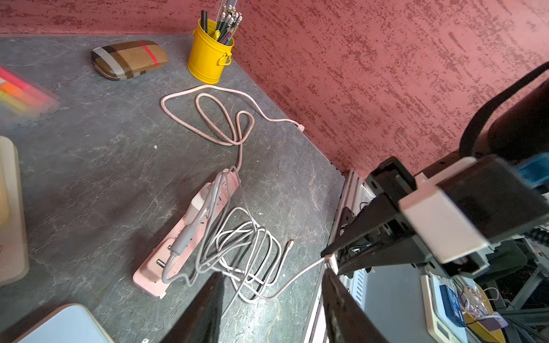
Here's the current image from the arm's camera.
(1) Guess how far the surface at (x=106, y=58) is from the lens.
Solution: 0.37 m
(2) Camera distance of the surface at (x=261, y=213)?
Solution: 0.44 m
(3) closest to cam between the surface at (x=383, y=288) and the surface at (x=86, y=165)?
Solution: the surface at (x=86, y=165)
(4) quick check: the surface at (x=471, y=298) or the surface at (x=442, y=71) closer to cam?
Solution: the surface at (x=442, y=71)
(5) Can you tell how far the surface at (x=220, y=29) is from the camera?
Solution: 0.46 m
